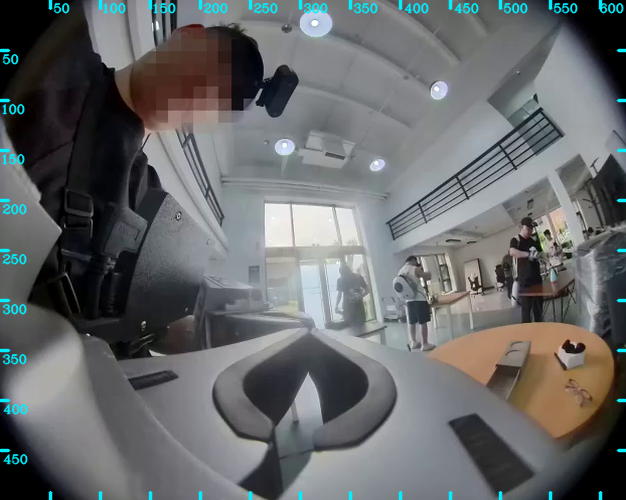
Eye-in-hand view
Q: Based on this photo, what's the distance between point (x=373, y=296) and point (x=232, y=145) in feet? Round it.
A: 26 ft.
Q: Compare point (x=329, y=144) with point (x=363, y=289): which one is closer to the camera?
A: Point (x=363, y=289).
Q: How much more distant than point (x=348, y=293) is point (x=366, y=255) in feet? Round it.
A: 11 ft.
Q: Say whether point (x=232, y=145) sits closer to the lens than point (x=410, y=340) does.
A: Nope.
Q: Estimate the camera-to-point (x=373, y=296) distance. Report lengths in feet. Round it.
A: 19 ft.
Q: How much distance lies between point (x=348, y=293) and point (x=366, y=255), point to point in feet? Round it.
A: 12 ft.
